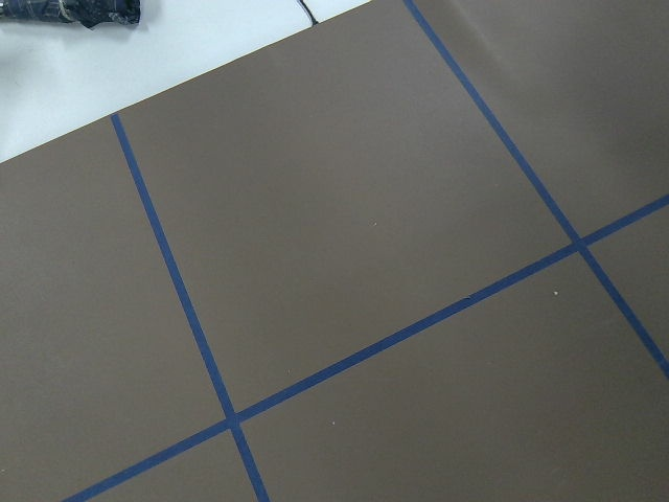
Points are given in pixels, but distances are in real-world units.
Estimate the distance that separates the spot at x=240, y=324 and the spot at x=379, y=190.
Approximately 215 millimeters.
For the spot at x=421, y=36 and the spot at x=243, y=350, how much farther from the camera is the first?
Approximately 107 millimeters.
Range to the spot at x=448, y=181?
Approximately 552 millimeters.
